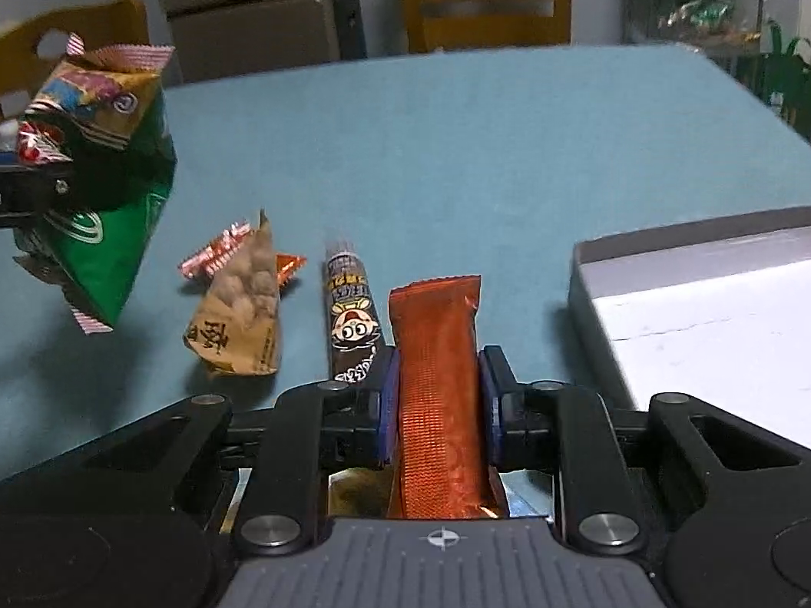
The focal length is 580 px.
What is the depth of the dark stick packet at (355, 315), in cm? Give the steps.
True span ≈ 2.7 cm
Edges: (327, 317), (377, 314)
Span in the image = √((377 - 327)² + (317 - 314)²) = 50 px
Distance from the camera = focal length × true span / span in the image = 580 × 2.7 / 50 = 31.3 cm
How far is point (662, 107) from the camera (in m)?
0.520
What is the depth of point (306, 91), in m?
0.645
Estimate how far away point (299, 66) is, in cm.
125.1
